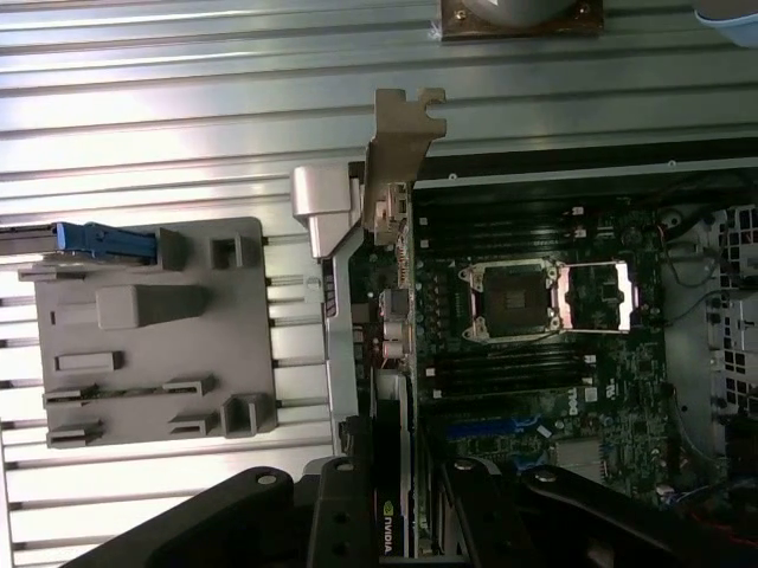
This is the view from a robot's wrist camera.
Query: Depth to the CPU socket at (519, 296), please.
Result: 43.5 centimeters
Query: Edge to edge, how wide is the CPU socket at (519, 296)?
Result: 7.0 centimeters
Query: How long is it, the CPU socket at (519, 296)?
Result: 13.8 centimeters
